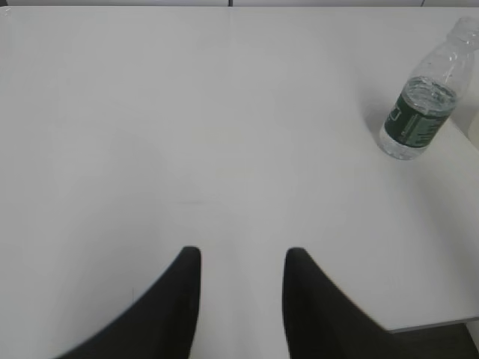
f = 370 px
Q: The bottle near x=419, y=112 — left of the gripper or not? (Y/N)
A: N.
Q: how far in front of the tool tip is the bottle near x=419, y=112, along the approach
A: About 30.1 cm.
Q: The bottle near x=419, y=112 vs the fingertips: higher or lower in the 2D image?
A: Higher.
